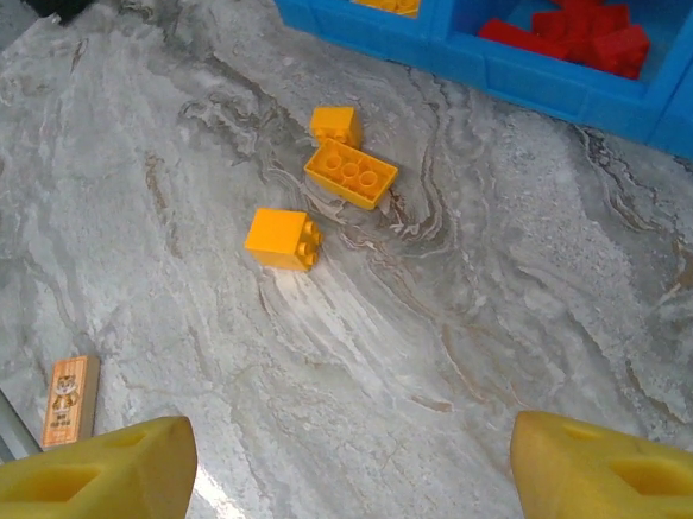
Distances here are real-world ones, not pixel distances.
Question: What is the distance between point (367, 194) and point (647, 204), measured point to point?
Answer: roughly 181 mm

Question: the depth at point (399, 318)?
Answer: Approximately 304 mm.

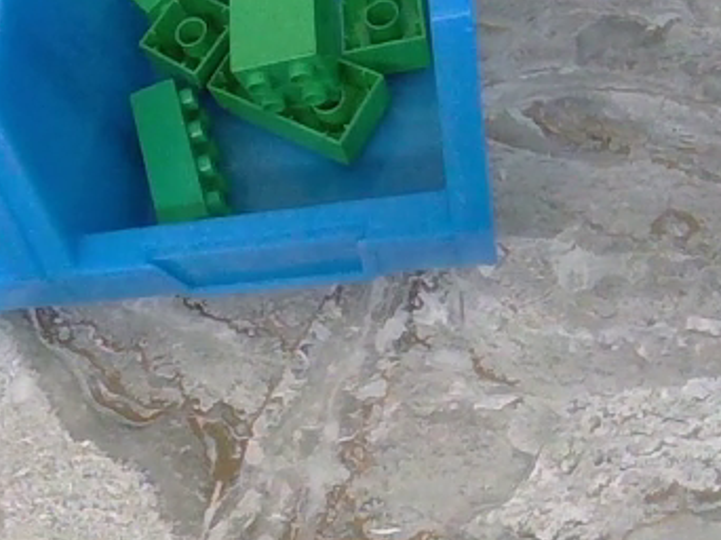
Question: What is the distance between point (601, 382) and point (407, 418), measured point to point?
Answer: roughly 66 mm

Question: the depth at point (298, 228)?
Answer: Approximately 267 mm.

